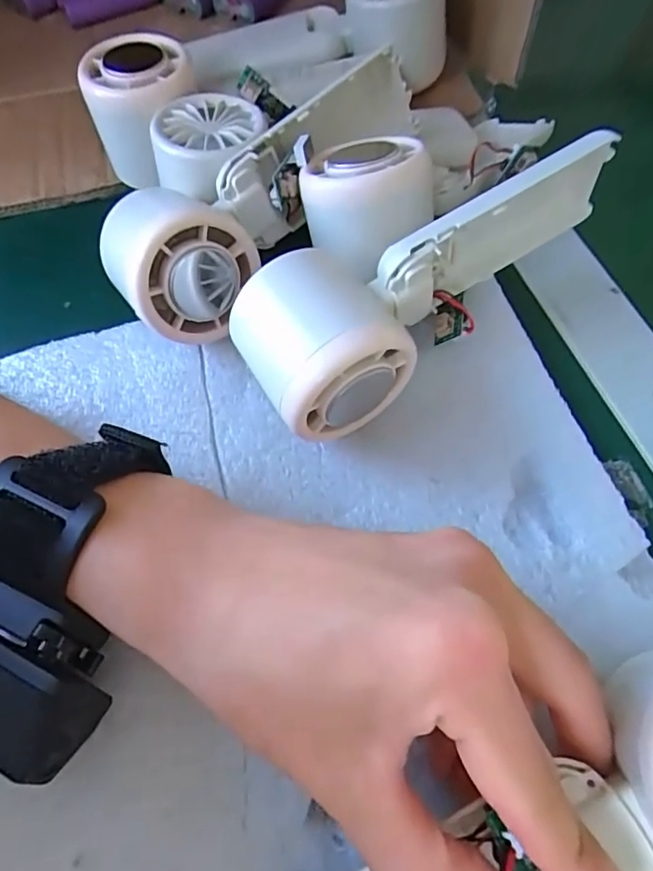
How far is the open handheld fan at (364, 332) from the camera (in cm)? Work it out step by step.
Edge pixels: (252, 374), (619, 135)
Real span ≈ 18.1 cm
Span in the image = √((619 − 252)² + (374 − 135)²) = 438 px
Focal length ≈ 550 px
Distance = focal length × real span ÷ span in the image = 550 × 18.1 ÷ 438 = 22.7 cm
